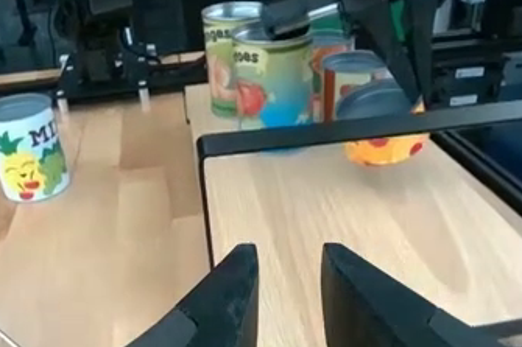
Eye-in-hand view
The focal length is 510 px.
If this photo were rotated 90 degrees counterclockwise, would the pineapple can at <19, 115> end up nearer the bottom or top? bottom
Drawing a vertical line through the yellow-green labelled can at <271, 63>, how many of the pineapple can at <19, 115> and the yellow-green labelled can at <271, 63> lie strictly to its right in the picture: one or none? none
